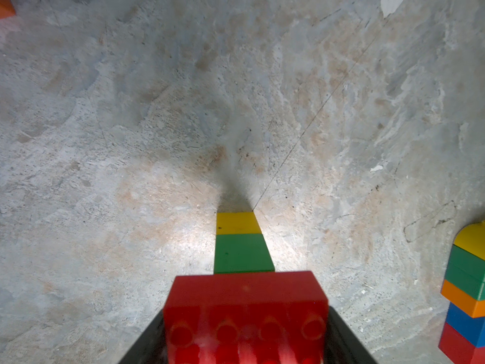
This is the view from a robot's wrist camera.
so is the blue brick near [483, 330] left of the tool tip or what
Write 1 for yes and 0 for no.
0
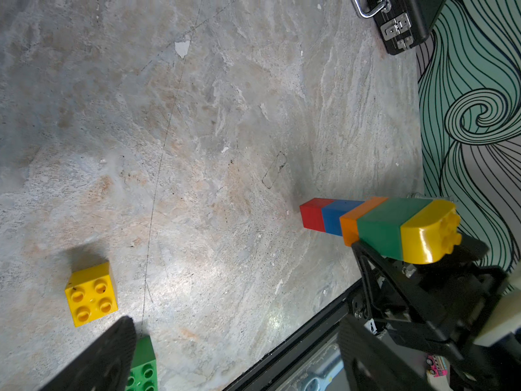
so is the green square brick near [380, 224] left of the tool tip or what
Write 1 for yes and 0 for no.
0
